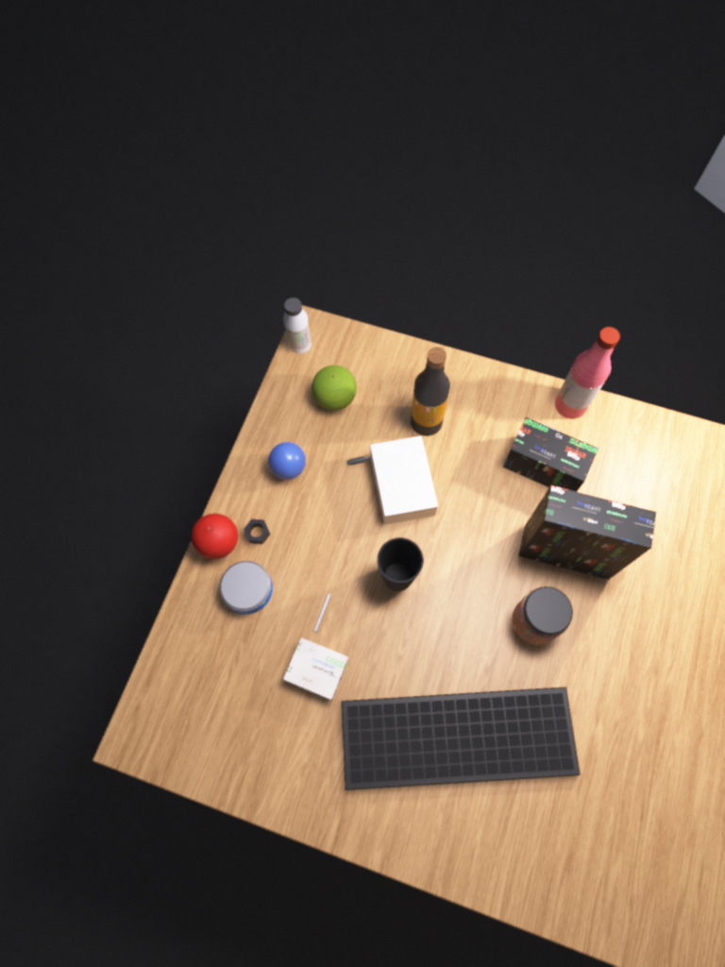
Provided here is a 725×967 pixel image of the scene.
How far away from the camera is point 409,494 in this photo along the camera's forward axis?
119.0cm

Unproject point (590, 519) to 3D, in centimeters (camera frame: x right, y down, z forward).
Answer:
(33.1, 5.3, 101.5)

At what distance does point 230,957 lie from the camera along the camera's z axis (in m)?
1.687

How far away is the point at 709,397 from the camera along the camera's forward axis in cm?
221.0

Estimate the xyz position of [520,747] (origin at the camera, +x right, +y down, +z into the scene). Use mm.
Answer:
(243, 406, 1076)

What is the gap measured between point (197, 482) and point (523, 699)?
132.6 centimetres

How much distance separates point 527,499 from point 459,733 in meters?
0.415

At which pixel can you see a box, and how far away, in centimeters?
(586,533), 101.5 centimeters

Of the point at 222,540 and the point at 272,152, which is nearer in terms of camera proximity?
the point at 222,540

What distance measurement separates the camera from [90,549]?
6.766ft

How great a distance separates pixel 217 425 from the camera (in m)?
2.202

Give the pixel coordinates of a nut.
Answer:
[257, 524]

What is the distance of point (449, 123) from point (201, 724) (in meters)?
2.396

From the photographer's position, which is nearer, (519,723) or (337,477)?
(519,723)

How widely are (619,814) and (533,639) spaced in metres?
0.282

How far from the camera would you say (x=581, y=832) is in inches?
41.13

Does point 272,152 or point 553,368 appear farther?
point 272,152

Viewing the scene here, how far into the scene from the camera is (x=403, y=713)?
1094mm

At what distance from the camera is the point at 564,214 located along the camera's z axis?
2.479 metres
